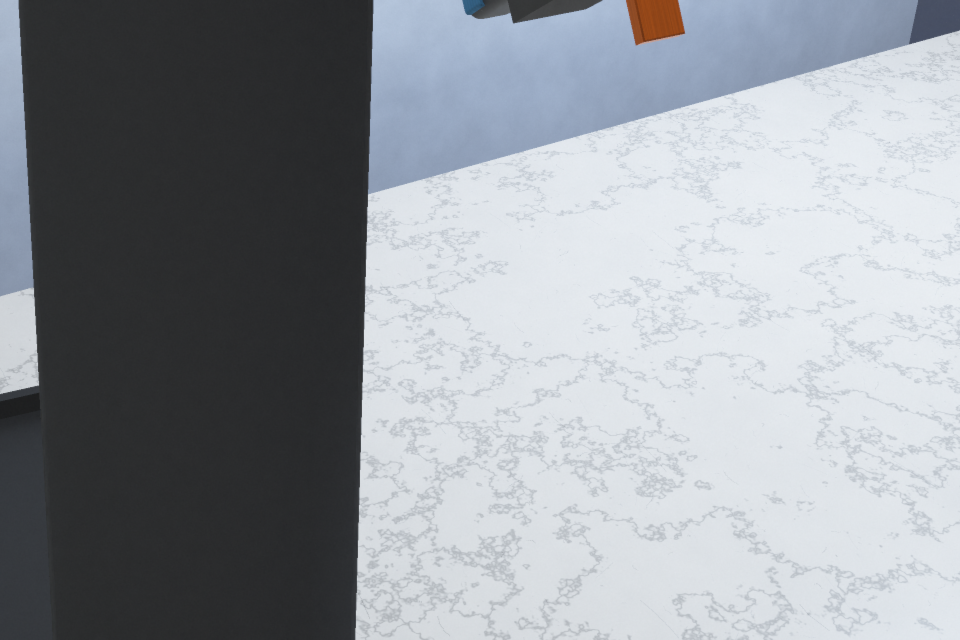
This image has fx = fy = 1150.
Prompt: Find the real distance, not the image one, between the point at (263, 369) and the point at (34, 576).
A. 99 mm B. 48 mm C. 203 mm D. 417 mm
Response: D

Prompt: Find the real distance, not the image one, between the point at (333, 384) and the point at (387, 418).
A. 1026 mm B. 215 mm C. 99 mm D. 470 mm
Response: D

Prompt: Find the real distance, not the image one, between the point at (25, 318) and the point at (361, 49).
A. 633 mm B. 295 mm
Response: A

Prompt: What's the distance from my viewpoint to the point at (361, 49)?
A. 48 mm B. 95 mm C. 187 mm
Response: C

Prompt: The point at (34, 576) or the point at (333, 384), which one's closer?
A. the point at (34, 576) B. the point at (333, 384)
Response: B

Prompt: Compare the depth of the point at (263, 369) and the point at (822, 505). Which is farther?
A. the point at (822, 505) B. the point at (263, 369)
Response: A

